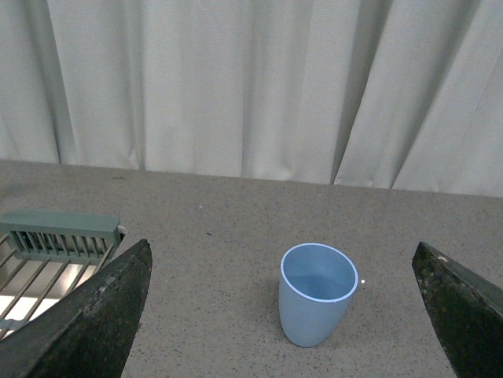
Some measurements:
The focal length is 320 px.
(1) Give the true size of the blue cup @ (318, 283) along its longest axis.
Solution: 11.4cm
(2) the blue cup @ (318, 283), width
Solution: 7.4cm
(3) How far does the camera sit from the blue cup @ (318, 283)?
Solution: 37.7cm
